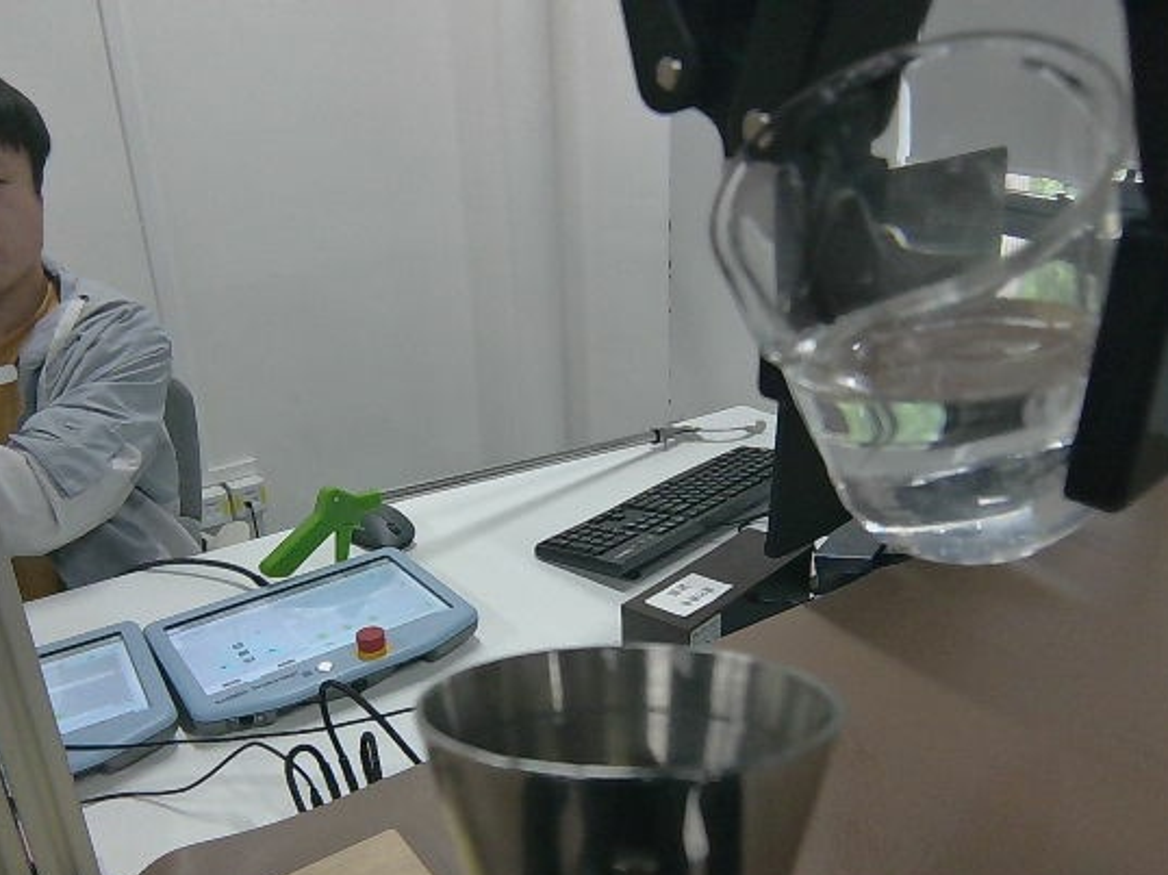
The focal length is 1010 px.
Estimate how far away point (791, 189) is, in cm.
14.6
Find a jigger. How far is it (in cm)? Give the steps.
Pixel: (608, 873)
Edge pixels: (459, 843), (797, 843)
Apparent span = 797 - 459 = 338 px
Real span: about 8.4 cm
Distance from the camera = focal length * real span / apparent span = 1010 * 8.4 / 338 = 25.1 cm
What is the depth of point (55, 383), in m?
1.223
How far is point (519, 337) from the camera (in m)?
2.750
